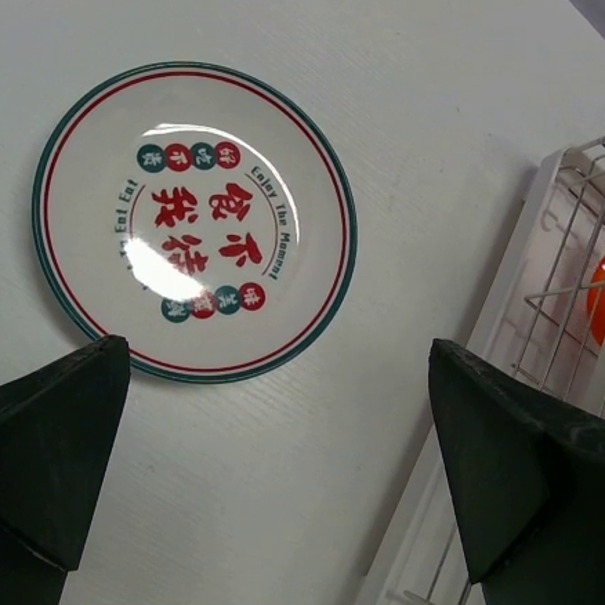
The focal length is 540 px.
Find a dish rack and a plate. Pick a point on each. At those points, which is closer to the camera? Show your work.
Dish rack: pixel (524, 300), depth ≈ 44.0 cm
Plate: pixel (196, 224), depth ≈ 34.4 cm
Comparison: 34.4 < 44.0
Answer: plate
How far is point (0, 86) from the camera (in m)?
0.317
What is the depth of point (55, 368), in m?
0.116
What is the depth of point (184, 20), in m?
0.368
